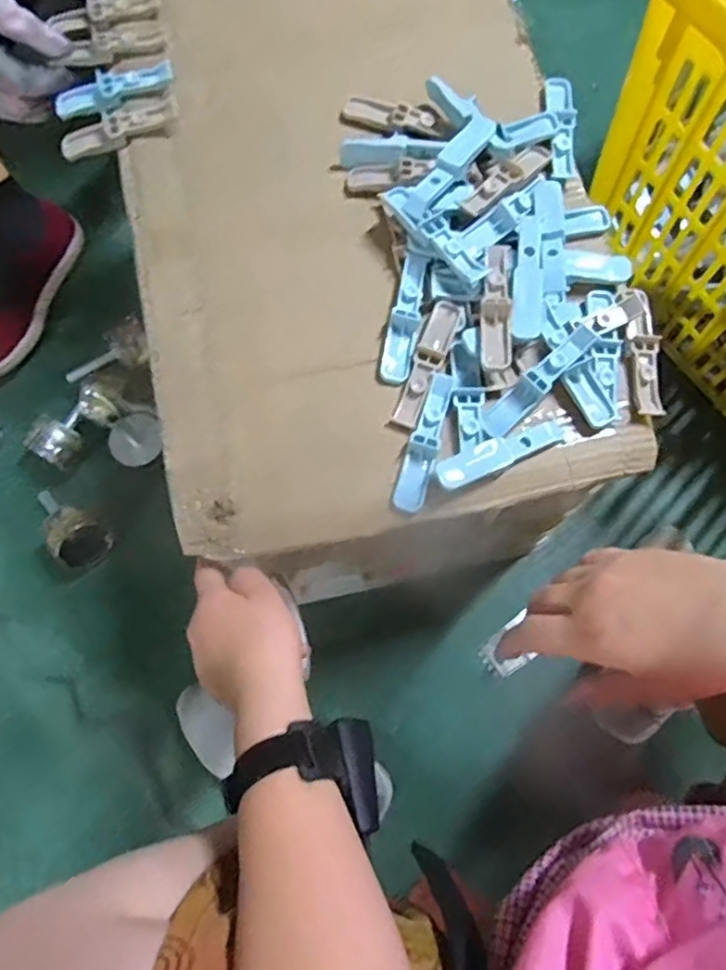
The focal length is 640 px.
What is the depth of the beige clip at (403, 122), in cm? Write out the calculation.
Opposite edges: (338, 118), (454, 128)
Real size: about 9.4 cm
Size in the image = sqrt((454 - 338)^2 + (128 - 118)^2) = 116 px
Distance from the camera = focal length * real size / size in the image = 640 * 9.4 / 116 = 51.9 cm
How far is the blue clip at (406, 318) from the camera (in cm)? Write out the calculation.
Opposite edges: (421, 254), (388, 386)
Real size: about 9.8 cm
Size in the image = sqrt((421 - 388)^2 + (386 - 254)^2) = 136 px
Distance from the camera = focal length * real size / size in the image = 640 * 9.8 / 136 = 46.1 cm
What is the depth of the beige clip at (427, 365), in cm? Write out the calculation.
Opposite edges: (454, 302), (396, 426)
Real size: about 9.6 cm
Size in the image = sqrt((454 - 396)^2 + (426 - 302)^2) = 137 px
Distance from the camera = focal length * real size / size in the image = 640 * 9.6 / 137 = 44.8 cm
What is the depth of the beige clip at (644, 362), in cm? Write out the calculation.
Opposite edges: (636, 288), (651, 420)
Real size: about 9.6 cm
Size in the image = sqrt((651 - 636)^2 + (420 - 288)^2) = 133 px
Distance from the camera = focal length * real size / size in the image = 640 * 9.6 / 133 = 46.2 cm
